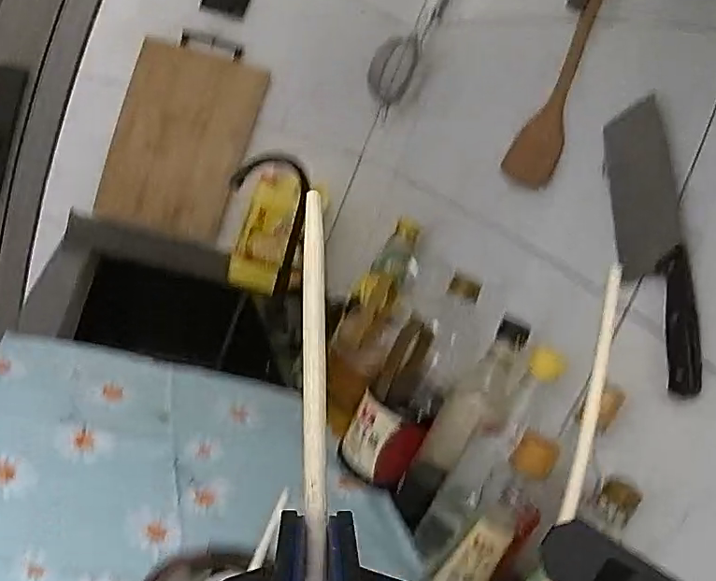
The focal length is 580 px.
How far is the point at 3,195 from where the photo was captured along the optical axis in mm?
1003

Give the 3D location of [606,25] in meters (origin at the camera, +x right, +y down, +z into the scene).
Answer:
(0.294, -0.325, 0.594)

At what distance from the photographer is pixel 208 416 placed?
25.36 inches

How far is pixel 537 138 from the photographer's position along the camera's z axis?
656 mm

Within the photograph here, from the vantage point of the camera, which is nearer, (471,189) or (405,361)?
(405,361)

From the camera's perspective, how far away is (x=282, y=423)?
0.70 meters

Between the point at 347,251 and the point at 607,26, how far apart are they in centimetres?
67.0

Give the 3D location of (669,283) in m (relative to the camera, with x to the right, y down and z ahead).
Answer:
(0.258, -0.015, 0.432)

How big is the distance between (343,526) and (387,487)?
55.4 cm

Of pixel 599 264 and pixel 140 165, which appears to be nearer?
pixel 599 264

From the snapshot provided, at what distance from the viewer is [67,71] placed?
3.146 ft

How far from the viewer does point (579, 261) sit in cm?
56.3

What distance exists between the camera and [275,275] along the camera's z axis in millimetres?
1139

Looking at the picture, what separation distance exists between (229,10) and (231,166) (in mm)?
316

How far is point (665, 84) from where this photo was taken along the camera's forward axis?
0.50 meters

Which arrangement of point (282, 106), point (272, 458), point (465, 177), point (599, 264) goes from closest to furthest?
point (599, 264)
point (272, 458)
point (465, 177)
point (282, 106)

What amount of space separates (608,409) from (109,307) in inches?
30.85

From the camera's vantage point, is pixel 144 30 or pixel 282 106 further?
pixel 282 106

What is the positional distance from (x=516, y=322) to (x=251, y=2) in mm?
829

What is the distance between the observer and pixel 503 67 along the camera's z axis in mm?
781

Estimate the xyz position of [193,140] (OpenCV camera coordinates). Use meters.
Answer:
(-0.311, -0.297, 1.062)

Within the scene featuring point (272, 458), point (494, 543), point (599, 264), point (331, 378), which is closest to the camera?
point (494, 543)

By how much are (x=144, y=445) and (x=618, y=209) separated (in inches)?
20.64
